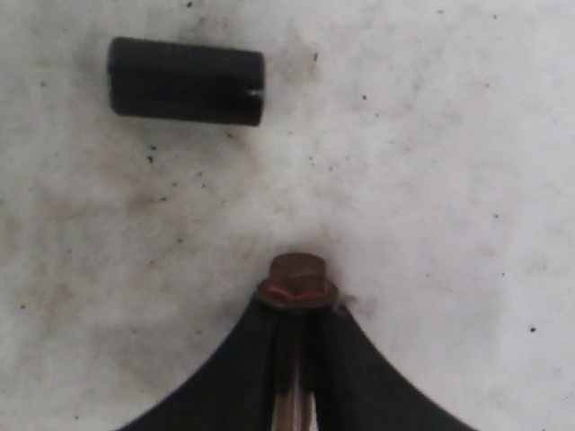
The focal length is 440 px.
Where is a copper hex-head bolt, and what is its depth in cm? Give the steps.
Position in the image: (298, 285)
Endpoints: (262, 281), (331, 281)
Size in pixels = 331 - 262 = 69 px
Physical size ≈ 1.7 cm
Depth = focal length * physical size / size in pixels = 440 * 1.7 / 69 = 10.8 cm
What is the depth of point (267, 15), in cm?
11.2
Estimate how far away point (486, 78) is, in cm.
12.5
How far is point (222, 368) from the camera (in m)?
0.077
